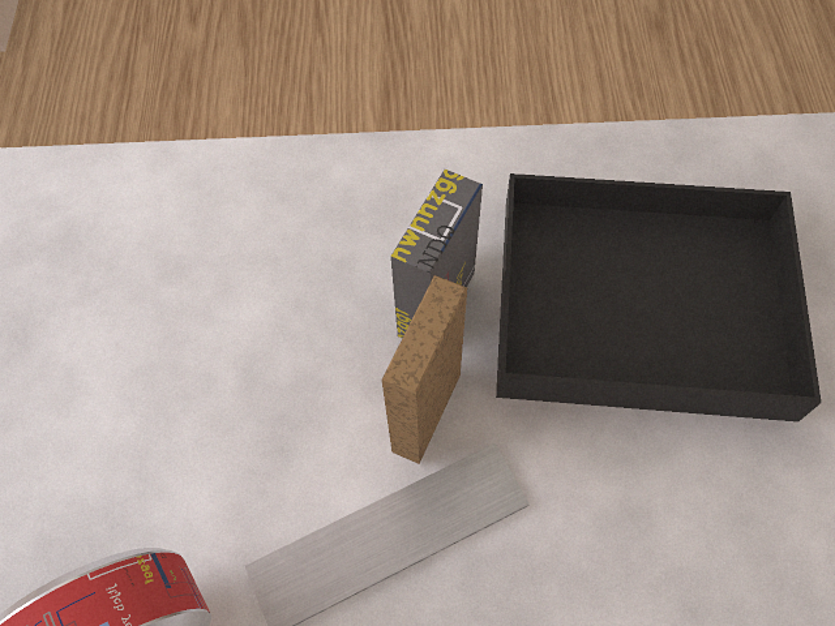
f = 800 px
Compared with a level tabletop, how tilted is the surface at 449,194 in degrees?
0 degrees
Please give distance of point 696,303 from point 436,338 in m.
0.18m
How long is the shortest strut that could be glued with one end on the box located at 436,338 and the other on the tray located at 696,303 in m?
0.02m
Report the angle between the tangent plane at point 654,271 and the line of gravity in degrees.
90 degrees
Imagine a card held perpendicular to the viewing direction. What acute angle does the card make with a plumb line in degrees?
63 degrees
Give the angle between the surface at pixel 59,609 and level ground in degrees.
6 degrees
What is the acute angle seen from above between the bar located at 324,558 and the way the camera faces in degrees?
65 degrees
